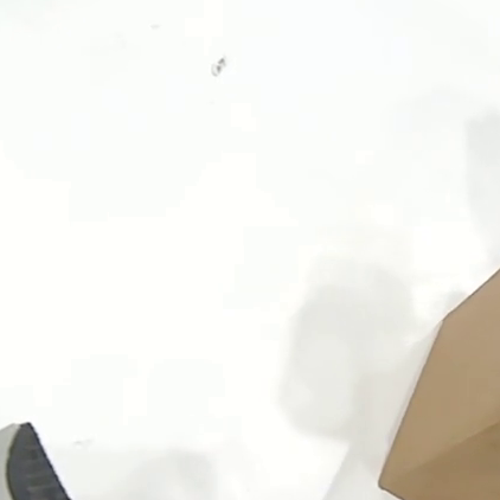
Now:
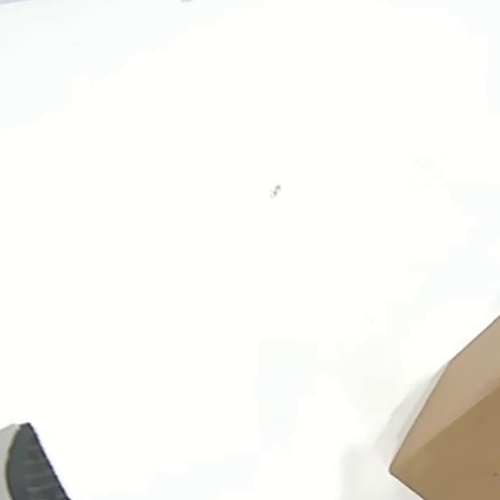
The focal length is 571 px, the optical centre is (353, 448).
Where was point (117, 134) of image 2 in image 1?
[14, 7]
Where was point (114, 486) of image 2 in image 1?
hidden
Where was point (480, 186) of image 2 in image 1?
[480, 49]
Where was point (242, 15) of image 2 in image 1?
out of view
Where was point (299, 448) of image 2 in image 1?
[261, 392]
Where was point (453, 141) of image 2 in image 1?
out of view
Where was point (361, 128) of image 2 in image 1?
out of view
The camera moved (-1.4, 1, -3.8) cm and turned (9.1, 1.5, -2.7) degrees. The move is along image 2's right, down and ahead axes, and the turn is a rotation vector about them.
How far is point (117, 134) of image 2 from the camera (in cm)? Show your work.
Match in image 1: (14, 7)
Lens distortion: too large to triangulate
Depth by eye ≈ 25.2 cm
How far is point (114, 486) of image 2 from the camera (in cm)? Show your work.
Match in image 1: hidden, so can't triangulate
Depth by eye ≈ 19.1 cm
